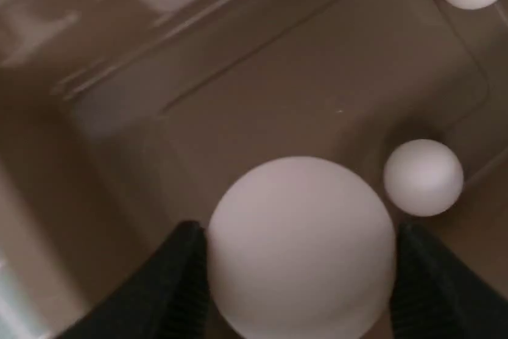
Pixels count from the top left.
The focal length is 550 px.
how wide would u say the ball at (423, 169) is 0.04 m
